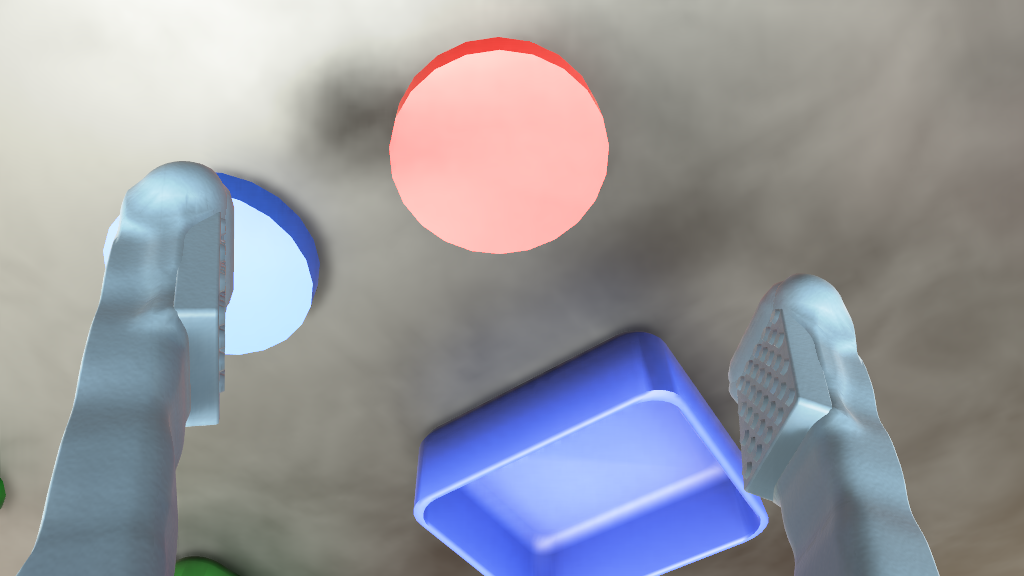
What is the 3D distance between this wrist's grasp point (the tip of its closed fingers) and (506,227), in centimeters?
4.0

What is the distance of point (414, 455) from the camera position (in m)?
0.235

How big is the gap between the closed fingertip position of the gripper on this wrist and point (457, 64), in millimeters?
50

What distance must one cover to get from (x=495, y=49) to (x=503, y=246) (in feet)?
0.163

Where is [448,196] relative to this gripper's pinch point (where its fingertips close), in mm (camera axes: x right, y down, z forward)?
(-14, -21, 31)

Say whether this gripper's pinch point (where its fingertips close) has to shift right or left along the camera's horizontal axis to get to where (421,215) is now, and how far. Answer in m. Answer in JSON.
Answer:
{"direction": "left", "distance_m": 0.021}

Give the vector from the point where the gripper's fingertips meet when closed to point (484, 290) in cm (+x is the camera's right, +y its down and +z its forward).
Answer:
(-0.6, 0.2, 6.0)

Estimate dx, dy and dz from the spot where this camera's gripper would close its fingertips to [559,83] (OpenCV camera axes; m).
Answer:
(0.012, -0.044, 0.016)

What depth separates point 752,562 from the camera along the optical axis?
281 millimetres

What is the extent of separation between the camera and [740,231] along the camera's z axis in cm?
18.8

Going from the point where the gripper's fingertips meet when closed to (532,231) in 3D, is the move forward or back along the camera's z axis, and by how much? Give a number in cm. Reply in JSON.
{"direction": "forward", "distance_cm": 3.8}

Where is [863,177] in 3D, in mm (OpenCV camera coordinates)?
(93, -29, 180)

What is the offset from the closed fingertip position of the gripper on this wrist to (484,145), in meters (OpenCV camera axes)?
(-0.005, -0.032, 0.024)

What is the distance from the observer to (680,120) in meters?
0.169

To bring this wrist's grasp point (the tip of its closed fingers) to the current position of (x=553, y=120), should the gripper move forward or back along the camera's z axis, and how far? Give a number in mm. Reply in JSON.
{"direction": "forward", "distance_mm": 21}

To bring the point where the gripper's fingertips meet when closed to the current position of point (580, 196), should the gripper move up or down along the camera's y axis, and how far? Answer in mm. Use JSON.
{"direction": "up", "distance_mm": 21}

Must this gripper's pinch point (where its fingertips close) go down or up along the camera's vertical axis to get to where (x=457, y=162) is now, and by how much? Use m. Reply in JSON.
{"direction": "up", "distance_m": 0.028}

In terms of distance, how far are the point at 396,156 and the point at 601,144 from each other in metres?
0.048

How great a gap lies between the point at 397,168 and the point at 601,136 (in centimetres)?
4.9

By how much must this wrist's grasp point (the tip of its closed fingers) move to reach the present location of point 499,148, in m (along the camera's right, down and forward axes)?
(-0.001, -0.031, 0.025)
